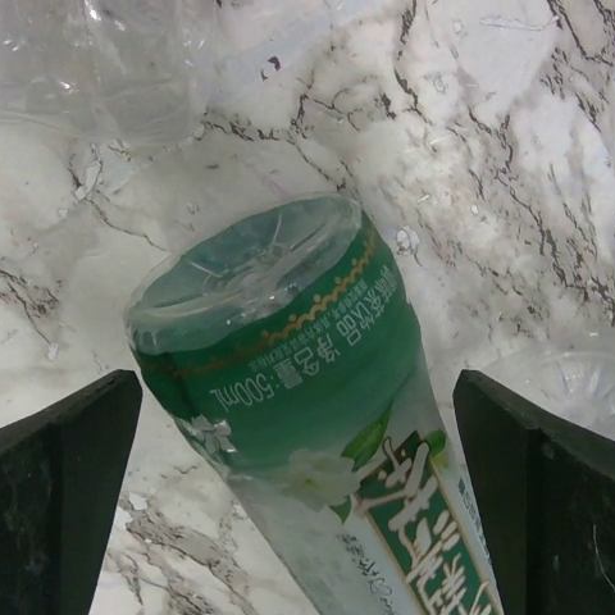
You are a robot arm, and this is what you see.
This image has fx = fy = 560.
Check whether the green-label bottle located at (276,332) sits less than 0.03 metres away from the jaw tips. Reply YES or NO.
NO.
